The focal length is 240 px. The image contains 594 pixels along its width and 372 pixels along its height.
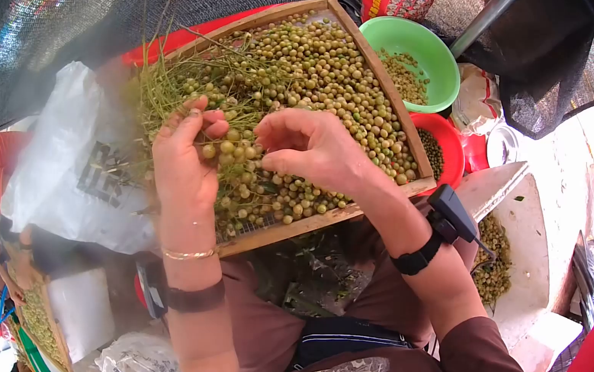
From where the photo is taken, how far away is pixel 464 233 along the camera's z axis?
207mm

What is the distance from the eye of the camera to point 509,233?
50.8 centimetres

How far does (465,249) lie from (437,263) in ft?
0.344

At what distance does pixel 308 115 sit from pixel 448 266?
217 millimetres

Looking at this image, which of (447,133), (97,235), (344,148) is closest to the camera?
(344,148)

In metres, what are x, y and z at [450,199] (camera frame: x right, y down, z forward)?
(0.164, 0.012, 0.213)

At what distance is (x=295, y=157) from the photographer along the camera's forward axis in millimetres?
208

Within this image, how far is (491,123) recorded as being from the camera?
535 mm

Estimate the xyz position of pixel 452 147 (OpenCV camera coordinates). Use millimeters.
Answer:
(492, -127, 615)

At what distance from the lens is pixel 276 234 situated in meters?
0.390

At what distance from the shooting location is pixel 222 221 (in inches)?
15.59

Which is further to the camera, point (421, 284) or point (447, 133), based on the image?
point (447, 133)

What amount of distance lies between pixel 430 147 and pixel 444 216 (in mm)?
563

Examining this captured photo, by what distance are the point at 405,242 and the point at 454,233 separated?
0.061 metres

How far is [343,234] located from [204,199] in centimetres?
53.8

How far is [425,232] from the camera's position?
0.216 metres

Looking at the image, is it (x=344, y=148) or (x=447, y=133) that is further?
(x=447, y=133)

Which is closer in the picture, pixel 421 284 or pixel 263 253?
pixel 421 284

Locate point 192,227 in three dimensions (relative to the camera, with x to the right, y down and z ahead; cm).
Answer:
(-9.5, 3.7, 19.6)

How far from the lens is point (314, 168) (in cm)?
20.2

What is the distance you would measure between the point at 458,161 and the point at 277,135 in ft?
2.070

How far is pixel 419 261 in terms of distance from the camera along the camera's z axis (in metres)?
0.217

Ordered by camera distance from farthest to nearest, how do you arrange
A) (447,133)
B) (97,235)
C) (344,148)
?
(447,133)
(97,235)
(344,148)
